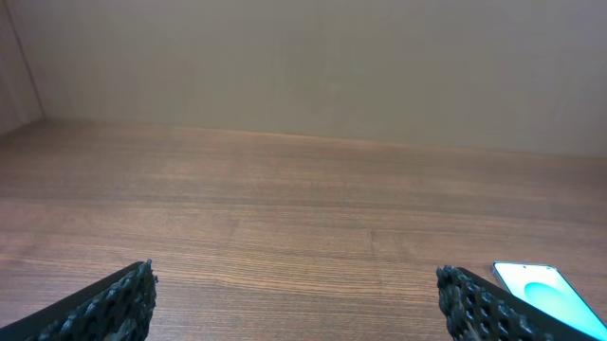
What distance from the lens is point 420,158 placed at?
57.7 cm

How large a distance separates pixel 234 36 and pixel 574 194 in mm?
633

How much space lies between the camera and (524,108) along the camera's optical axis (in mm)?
590

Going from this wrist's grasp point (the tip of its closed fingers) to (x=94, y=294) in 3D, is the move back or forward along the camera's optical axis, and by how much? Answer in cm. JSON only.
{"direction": "back", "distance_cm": 2.4}

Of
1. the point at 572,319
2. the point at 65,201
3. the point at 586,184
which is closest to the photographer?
the point at 572,319

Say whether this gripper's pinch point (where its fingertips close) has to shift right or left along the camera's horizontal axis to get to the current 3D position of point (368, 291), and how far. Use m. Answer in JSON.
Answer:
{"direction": "right", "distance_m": 0.066}

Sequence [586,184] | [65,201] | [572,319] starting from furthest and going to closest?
[586,184] → [65,201] → [572,319]

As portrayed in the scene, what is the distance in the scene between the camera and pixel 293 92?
592mm

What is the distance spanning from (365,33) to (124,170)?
458 millimetres

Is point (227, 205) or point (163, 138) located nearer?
point (227, 205)

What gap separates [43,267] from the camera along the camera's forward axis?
1.000 feet

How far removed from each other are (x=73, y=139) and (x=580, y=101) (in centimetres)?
95.0

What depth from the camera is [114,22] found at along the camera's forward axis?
0.544 metres

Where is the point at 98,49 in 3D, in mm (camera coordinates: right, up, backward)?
(-385, 229, -569)

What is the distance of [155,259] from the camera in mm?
325

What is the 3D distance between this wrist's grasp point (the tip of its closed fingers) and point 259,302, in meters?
0.215

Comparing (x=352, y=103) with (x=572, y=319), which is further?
(x=352, y=103)

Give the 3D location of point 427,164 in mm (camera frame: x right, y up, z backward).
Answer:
(225, 14, -559)

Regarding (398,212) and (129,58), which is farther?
(129,58)

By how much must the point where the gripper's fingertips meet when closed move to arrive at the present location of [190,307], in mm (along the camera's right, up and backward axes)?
(-102, -89, -183)

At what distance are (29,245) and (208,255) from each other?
19.3 centimetres

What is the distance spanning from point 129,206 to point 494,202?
0.521m

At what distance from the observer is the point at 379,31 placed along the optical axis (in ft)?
1.747

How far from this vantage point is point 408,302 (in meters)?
0.298

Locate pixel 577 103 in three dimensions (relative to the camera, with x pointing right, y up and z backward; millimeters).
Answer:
(522, 131, -581)

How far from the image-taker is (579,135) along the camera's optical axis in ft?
2.010

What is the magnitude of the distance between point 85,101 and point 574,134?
989mm
